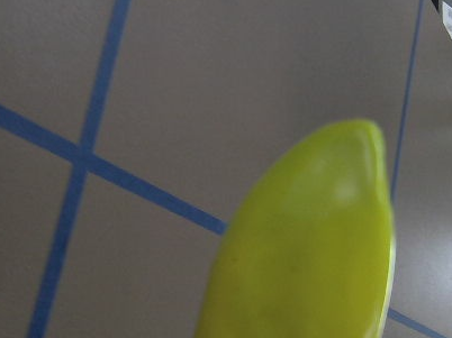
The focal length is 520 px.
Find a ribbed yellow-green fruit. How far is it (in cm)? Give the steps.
Location: (289, 332)
Edge pixels: (208, 286), (382, 330)
Span in the image = √((382 - 208)² + (330 - 286)²) = 179 px
Physical span ≈ 3.7 cm
Depth = focal length × physical span / span in the image = 520 × 3.7 / 179 = 10.7 cm
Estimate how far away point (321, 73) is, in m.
0.460
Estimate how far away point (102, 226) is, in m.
0.291
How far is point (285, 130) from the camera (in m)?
0.422
